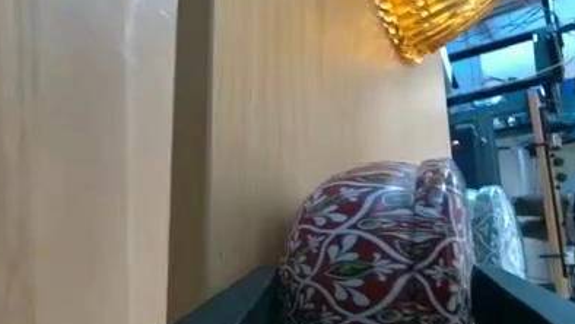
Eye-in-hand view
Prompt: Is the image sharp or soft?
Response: The image is rather soft and slightly blurry.

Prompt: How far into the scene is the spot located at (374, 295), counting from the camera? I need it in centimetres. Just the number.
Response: 8.4

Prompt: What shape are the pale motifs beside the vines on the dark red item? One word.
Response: Leaves

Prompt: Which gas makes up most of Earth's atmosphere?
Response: Nitrogen

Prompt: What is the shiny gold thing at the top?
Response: A ridged, metallic-looking gold object

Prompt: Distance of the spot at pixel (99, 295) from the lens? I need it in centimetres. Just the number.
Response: 23.5

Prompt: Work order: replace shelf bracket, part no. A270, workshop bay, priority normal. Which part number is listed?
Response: A270

